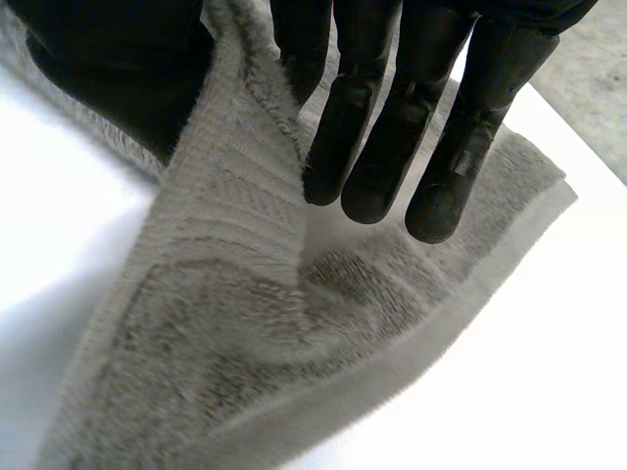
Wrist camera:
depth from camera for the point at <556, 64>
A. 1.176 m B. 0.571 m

B. 0.571 m

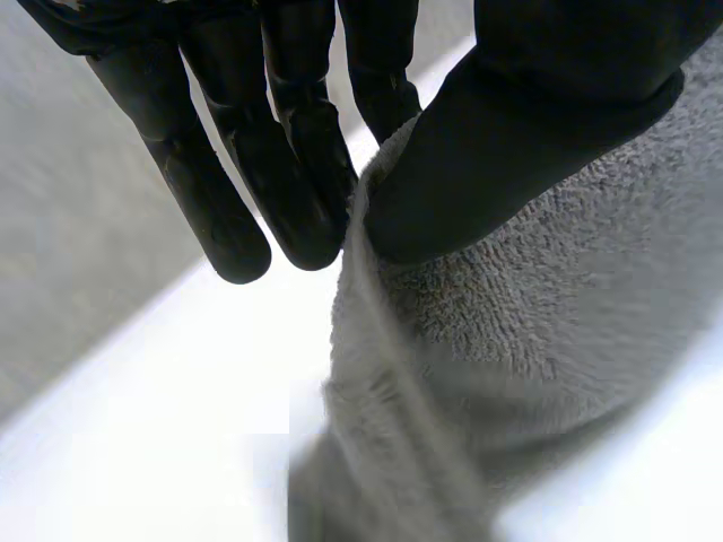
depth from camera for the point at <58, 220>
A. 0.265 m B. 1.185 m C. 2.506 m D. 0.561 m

D. 0.561 m

